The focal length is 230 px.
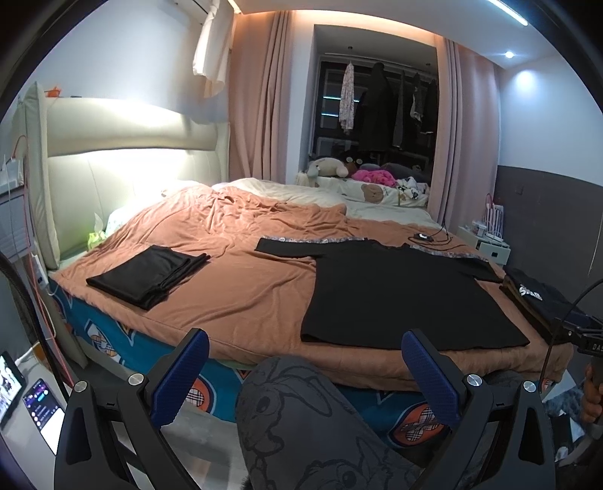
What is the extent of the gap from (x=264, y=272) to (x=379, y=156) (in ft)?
8.01

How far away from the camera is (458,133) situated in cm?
152.5

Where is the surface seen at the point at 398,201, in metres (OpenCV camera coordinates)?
(0.906, -0.565, 2.006)

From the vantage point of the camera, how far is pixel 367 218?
1.40 metres

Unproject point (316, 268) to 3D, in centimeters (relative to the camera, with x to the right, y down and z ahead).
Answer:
(4.1, 2.1, 68.6)

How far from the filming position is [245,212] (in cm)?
112.2

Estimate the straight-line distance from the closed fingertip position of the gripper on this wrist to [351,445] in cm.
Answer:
18.9

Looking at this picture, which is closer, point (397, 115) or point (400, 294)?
point (400, 294)

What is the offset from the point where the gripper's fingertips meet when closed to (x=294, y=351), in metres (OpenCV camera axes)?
(-0.014, 0.118, 0.248)

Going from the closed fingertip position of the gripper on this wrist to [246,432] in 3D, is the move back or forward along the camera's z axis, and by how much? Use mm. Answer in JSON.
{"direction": "forward", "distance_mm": 100}

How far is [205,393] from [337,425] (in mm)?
361

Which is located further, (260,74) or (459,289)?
(260,74)

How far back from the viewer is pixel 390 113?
1.97 m

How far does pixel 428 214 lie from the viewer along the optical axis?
176.1cm

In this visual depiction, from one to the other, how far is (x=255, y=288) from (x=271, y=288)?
38 millimetres

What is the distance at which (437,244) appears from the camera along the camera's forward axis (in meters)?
1.02

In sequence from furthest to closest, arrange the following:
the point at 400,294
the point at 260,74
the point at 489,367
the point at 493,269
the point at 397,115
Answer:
the point at 397,115, the point at 260,74, the point at 493,269, the point at 400,294, the point at 489,367

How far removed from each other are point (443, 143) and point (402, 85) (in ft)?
2.91

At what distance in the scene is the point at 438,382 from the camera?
68mm

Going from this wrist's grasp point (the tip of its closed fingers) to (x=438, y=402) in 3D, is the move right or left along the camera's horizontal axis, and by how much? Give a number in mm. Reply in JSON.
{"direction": "right", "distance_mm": 52}

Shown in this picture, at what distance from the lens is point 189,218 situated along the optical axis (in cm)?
89.1

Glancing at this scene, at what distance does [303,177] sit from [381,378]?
1.94 m

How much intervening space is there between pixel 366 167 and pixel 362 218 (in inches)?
46.10

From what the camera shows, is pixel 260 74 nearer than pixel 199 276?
No

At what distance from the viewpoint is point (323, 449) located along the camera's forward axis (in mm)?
188

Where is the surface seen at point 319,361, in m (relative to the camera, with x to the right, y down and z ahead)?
(0.029, 0.170, 0.372)

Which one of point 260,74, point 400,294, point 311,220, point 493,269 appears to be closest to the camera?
point 400,294
